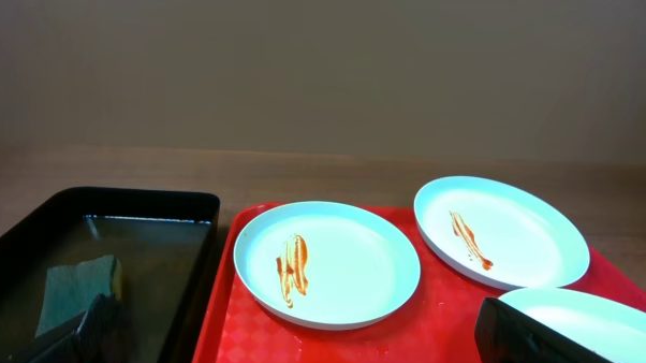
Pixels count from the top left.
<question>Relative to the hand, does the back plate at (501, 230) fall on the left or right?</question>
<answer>right</answer>
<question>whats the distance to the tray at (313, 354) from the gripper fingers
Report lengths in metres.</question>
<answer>0.203 metres</answer>
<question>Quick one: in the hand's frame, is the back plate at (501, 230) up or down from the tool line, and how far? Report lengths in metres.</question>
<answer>down by 0.150 metres</answer>
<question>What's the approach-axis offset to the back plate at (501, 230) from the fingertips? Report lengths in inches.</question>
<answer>11.2 inches</answer>
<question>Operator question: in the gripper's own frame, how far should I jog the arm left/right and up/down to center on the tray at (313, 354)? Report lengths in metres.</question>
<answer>right by 0.009 metres and down by 0.163 metres</answer>
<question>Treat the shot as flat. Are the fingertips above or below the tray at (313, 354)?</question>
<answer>above</answer>
